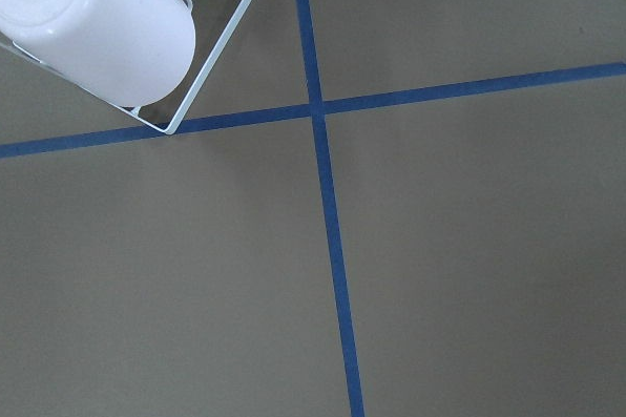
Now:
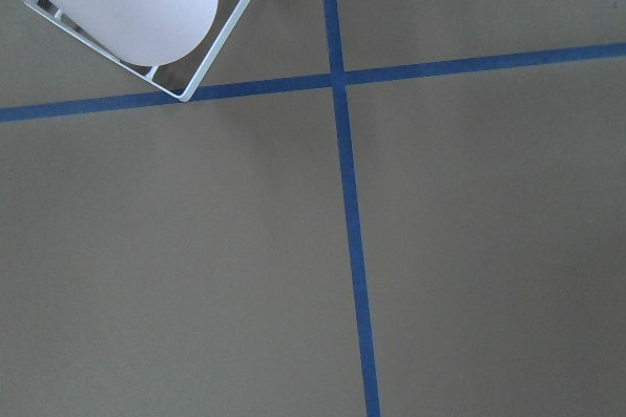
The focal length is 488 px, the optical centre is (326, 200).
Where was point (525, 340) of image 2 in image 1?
[506, 357]
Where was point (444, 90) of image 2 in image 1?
[419, 117]
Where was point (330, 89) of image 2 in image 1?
[309, 119]
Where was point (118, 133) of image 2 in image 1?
[106, 167]
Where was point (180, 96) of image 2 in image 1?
[165, 129]
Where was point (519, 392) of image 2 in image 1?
[501, 407]
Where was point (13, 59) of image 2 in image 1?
[4, 98]
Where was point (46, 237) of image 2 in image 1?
[39, 269]
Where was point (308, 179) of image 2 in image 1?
[290, 205]
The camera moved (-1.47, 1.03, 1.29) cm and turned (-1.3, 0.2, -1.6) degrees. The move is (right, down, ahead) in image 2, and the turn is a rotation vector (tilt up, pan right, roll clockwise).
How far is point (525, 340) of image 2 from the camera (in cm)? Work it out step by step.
In image 1: (506, 357)
Lens distortion: small
Corrected for the turn = (506, 357) rotated by (1.3, -0.2, 1.6) degrees = (499, 350)
Shift in x = 499 − 525 = -26 px
Pixels from centre = 499 − 326 = 173 px
Depth = (focal length × move right − pixels from centre × move ahead) ÷ shift = (488 × (-1.47) − 173 × 1.29) ÷ (-26) = (-717.36 − 223.17) ÷ (-26) = -940.53 ÷ (-26) = 36.2 cm
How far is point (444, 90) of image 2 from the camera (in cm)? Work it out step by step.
In image 1: (419, 117)
Lens distortion: small
Corrected for the turn = (419, 117) rotated by (1.3, -0.2, 1.6) degrees = (420, 108)
Shift in x = 420 − 444 = -24 px
Pixels from centre = 420 − 326 = 94 px
Depth = (focal length × move right − pixels from centre × move ahead) ÷ shift = (488 × (-1.47) − 94 × 1.29) ÷ (-24) = (-717.36 − 121.26) ÷ (-24) = -838.62 ÷ (-24) = 34.9 cm
